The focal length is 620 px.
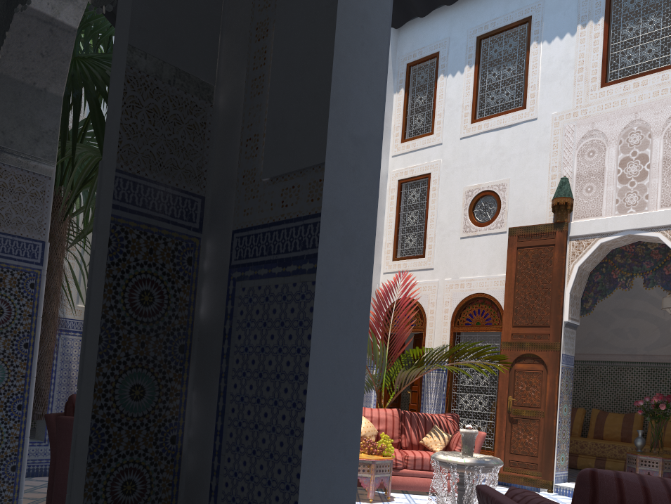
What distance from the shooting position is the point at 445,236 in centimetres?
685

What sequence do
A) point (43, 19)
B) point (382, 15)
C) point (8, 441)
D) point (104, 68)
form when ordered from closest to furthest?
point (382, 15) < point (8, 441) < point (43, 19) < point (104, 68)

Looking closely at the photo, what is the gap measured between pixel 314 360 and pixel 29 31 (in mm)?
1972

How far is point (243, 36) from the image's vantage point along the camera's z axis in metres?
1.70

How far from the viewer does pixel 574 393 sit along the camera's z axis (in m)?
7.70

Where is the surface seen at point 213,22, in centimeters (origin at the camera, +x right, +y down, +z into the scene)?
(-32, -60, 175)

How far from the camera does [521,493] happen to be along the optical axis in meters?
1.87

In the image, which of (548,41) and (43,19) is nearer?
(43,19)

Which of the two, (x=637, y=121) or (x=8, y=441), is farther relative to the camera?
(x=637, y=121)

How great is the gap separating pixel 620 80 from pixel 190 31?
5.20 metres

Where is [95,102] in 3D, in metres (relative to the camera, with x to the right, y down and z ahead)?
(-1.02, -0.62, 2.76)

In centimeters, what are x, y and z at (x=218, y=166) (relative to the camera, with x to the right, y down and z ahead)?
(-30, -22, 167)

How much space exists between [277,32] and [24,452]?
177 cm

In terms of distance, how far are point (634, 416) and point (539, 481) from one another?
2.29 metres

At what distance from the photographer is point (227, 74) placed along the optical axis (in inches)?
68.0

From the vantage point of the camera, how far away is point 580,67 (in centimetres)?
618

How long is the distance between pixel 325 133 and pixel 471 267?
5361 mm

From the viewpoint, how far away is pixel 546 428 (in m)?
5.44

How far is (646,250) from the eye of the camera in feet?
18.3

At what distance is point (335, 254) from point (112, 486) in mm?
796

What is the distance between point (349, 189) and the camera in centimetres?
117

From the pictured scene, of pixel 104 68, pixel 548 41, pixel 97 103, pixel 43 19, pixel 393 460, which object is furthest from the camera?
pixel 548 41

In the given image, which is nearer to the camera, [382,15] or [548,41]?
[382,15]
